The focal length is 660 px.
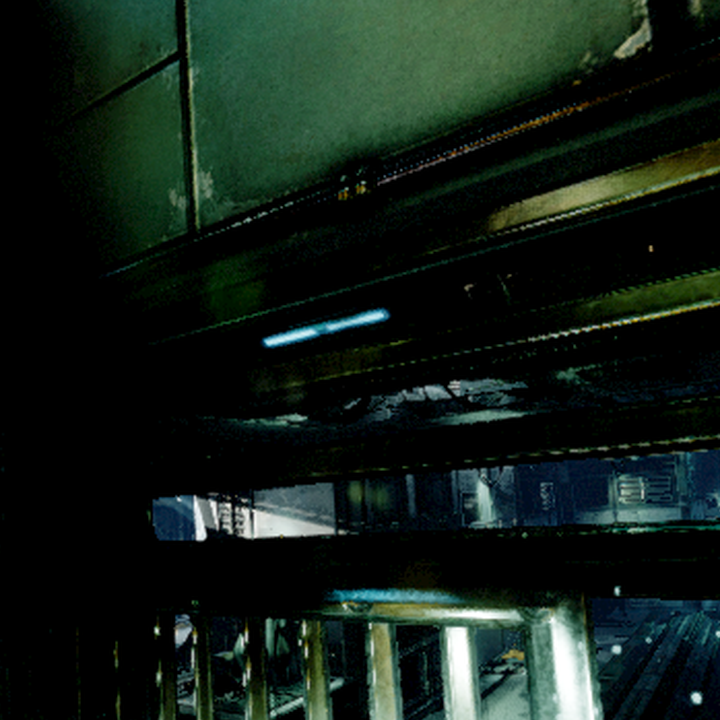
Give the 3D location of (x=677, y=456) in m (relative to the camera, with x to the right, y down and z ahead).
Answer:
(8.15, 2.63, 17.18)

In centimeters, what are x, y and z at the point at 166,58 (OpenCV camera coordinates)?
(-44, -65, 156)

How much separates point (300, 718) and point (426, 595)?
7869 mm

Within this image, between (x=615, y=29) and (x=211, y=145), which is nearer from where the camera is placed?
(x=615, y=29)

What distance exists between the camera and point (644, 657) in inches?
489

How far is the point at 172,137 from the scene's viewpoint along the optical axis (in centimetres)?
151

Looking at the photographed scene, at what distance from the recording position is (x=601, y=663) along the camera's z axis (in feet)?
39.0

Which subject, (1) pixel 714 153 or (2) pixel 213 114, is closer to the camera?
(1) pixel 714 153

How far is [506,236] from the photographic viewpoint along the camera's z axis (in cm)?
116

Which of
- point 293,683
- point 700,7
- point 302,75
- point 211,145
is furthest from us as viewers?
point 293,683

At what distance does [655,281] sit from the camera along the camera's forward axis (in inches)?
40.5

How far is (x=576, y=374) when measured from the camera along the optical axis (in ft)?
21.2

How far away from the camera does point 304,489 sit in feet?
32.9

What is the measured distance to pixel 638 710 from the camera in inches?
359

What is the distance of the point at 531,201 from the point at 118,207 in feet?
3.13

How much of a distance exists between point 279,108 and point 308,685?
114cm

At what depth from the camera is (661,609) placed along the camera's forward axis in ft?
54.6

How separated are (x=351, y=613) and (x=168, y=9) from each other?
137 cm

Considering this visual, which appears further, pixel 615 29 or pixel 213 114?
pixel 213 114

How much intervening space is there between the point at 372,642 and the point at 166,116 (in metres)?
1.21

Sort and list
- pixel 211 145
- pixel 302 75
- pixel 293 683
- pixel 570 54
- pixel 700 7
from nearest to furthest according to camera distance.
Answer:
pixel 700 7 → pixel 570 54 → pixel 302 75 → pixel 211 145 → pixel 293 683

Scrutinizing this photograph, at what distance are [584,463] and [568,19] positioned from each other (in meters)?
18.7

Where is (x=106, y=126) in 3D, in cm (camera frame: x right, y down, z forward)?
(-61, -54, 164)
